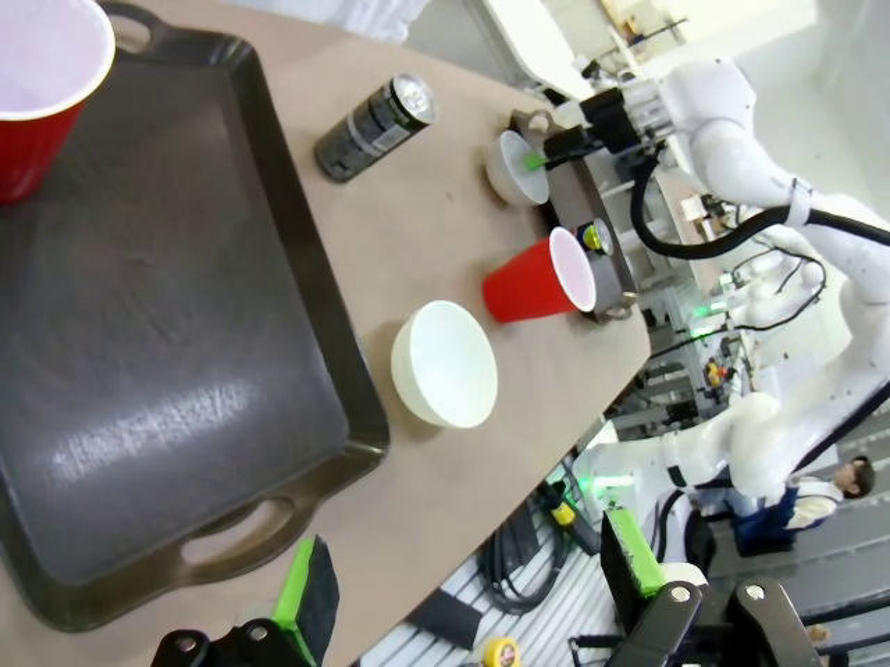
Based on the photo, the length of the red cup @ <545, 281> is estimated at 128 mm.
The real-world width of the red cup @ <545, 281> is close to 77 mm.
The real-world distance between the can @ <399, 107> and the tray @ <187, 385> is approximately 261 mm.
